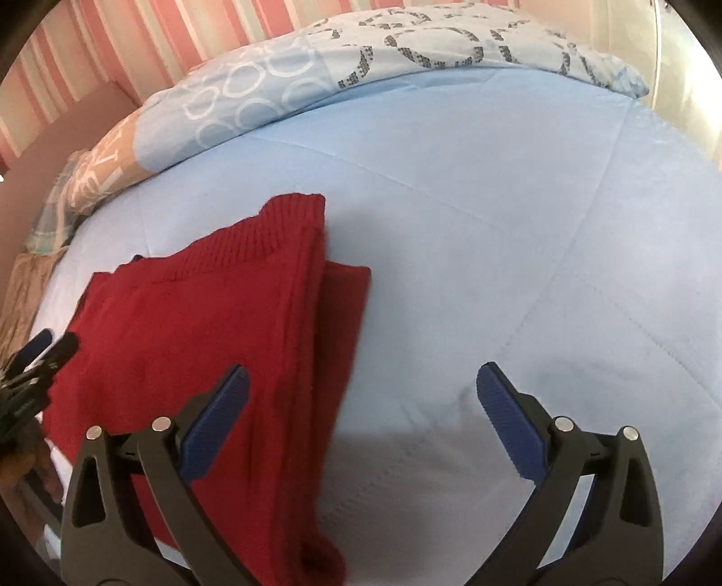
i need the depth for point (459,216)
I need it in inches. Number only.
7.9
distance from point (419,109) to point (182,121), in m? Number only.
0.468
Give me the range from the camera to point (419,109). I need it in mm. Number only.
319
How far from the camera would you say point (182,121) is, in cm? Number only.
40.8
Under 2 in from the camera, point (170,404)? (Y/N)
N
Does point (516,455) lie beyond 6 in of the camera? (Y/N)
N
